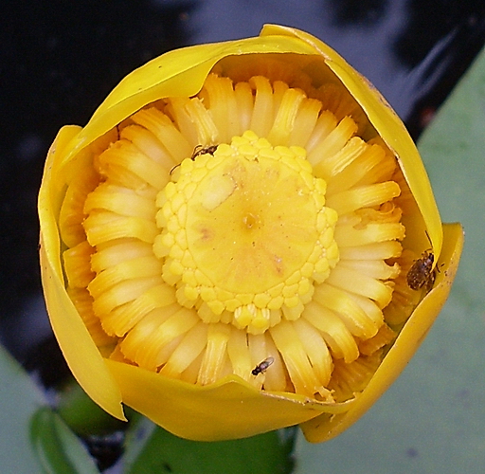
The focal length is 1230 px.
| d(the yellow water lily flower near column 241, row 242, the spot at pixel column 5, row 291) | 0.046 m |
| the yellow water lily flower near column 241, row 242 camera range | 0.118 m |
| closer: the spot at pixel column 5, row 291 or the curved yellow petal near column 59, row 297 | The curved yellow petal near column 59, row 297 |
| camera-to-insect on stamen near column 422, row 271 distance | 0.121 m |
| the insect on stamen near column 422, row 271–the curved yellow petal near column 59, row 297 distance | 0.036 m |
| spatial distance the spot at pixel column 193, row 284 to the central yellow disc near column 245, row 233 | 0.007 m |
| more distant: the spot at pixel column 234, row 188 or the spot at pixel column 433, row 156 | The spot at pixel column 433, row 156 |
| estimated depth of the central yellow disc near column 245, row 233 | 0.118 m |
